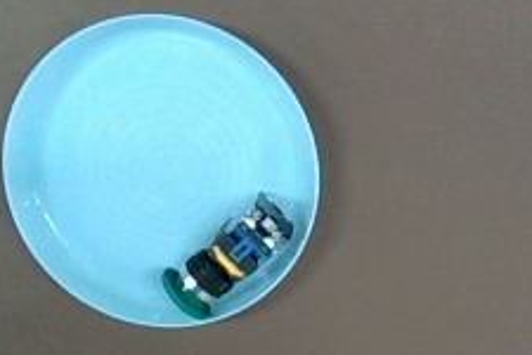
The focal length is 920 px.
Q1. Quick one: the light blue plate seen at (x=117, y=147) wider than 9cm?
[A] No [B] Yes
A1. [B]

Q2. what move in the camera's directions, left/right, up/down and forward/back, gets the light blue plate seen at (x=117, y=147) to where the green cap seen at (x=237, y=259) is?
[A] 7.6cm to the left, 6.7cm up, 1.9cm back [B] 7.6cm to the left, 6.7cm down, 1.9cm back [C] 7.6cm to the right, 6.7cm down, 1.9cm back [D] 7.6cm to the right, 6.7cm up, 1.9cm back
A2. [C]

